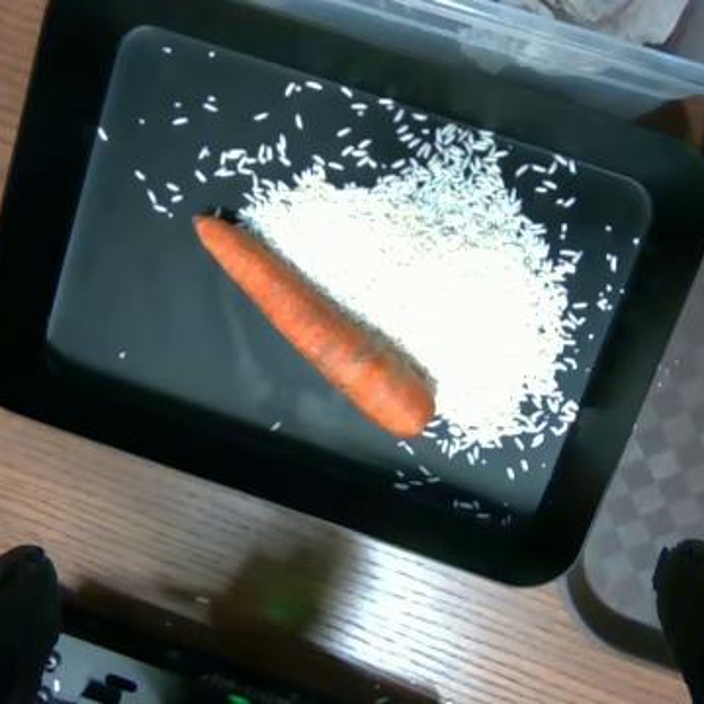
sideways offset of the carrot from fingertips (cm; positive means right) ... -1.9
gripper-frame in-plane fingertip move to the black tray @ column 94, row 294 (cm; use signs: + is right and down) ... [-12.1, 3.4]
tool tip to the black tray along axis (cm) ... 20.9
